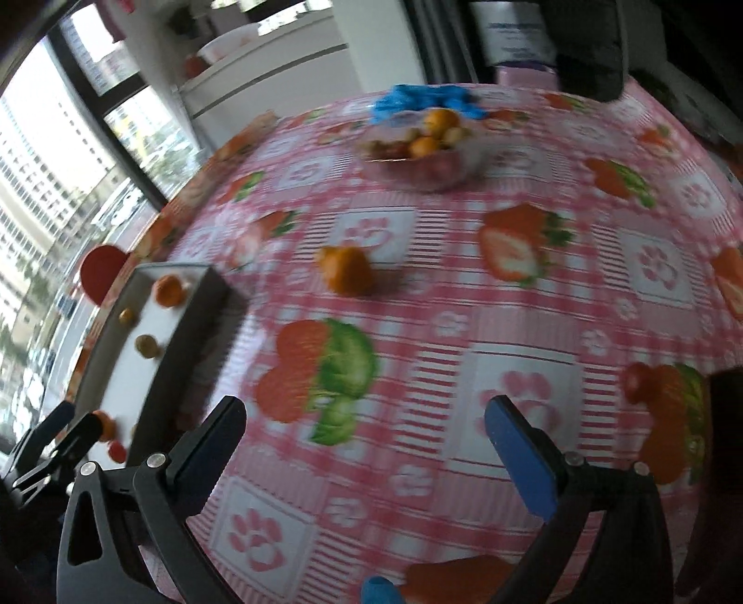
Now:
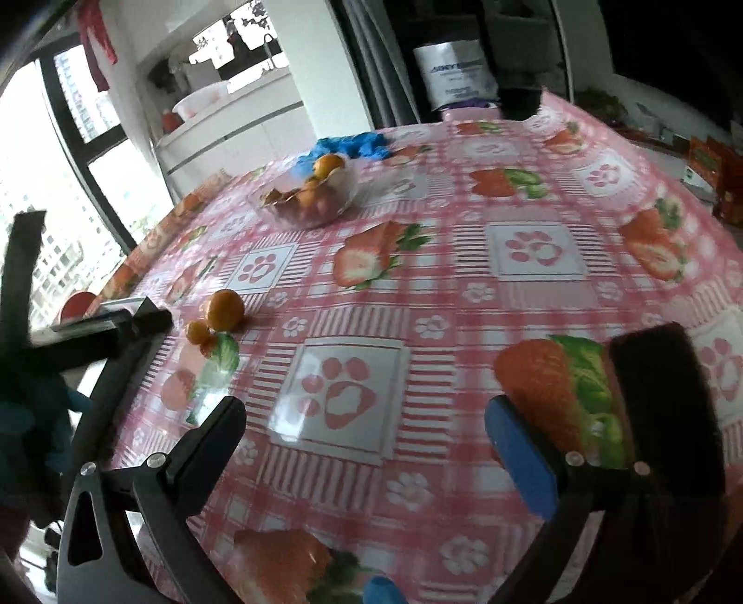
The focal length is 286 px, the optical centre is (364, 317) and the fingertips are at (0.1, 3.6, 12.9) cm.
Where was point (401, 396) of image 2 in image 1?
[581, 417]
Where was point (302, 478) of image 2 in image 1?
[492, 505]
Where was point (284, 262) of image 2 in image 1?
[406, 231]
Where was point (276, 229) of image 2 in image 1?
[376, 186]
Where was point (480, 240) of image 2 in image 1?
[617, 248]
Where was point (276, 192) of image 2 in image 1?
[378, 143]
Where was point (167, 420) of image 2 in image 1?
[272, 435]
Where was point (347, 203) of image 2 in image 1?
[469, 169]
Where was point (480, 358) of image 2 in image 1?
[635, 381]
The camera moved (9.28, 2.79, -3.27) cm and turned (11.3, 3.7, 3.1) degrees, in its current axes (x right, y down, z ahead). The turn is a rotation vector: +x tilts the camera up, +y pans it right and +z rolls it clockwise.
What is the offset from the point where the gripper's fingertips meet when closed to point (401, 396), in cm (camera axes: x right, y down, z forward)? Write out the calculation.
In image 1: (581, 417)
Lens distortion: too large to triangulate
Depth by eye ~ 14.2 cm
Right of the camera = (x - centre x) * depth / focal length = (401 - 364) * 14.2 / 286 = 1.8 cm
Down from the camera = (y - centre y) * depth / focal length = (396 - 317) * 14.2 / 286 = 3.9 cm
Offset = (right, down, depth) - fingertips = (1.8, 3.9, 14.2) - (0.1, 3.6, 12.9) = (1.7, 0.3, 1.3) cm
Between the fingers? maybe
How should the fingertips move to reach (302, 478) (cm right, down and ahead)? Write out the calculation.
In image 1: (492, 505)
Lens distortion: too large to triangulate
Depth by eye ~ 12.5 cm
Right of the camera ~ -3.1 cm
Down from the camera ~ 8.1 cm
Offset = (right, down, depth) - fingertips = (-3.1, 8.1, 12.5) - (0.1, 3.6, 12.9) = (-3.2, 4.5, -0.4) cm
Between the fingers? no
